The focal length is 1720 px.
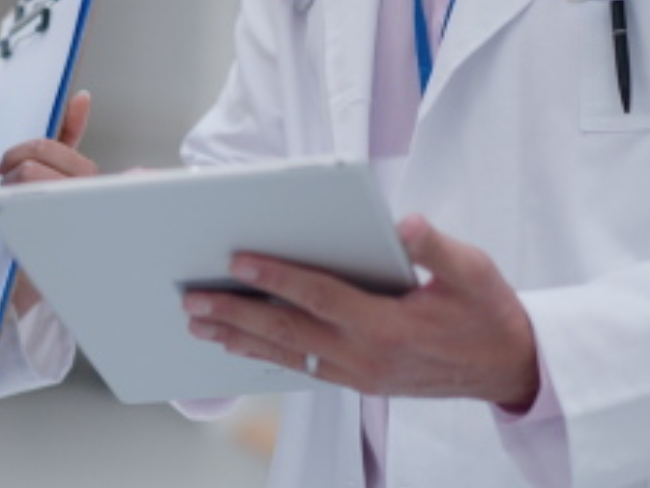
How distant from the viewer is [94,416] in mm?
3131

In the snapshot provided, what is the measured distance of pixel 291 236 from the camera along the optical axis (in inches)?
40.5

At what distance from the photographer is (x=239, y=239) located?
104 centimetres

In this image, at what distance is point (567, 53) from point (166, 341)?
15.1 inches

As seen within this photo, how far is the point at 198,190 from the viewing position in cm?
96

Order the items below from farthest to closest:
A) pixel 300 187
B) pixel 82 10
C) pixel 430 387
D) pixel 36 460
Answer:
1. pixel 36 460
2. pixel 82 10
3. pixel 430 387
4. pixel 300 187

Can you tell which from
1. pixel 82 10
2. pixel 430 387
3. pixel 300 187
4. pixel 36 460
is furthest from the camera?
pixel 36 460

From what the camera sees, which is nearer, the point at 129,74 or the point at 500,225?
the point at 500,225

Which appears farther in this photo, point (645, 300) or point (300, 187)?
point (645, 300)

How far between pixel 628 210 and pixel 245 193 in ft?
1.40

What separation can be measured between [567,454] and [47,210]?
1.35ft

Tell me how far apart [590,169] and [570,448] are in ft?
0.77

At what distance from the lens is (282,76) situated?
154 cm

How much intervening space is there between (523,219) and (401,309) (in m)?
0.26

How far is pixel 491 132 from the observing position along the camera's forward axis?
1337 millimetres

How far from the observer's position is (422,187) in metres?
1.36

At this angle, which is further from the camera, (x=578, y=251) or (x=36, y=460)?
(x=36, y=460)

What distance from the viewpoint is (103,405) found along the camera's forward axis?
3.15 metres

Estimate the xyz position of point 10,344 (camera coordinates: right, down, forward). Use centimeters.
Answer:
(-29, 9, 157)

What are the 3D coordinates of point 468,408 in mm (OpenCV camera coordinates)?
(111, 127, 1349)

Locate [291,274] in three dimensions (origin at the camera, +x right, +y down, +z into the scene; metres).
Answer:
(-0.02, 0.02, 1.06)

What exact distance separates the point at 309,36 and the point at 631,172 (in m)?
0.34

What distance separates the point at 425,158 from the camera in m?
1.36
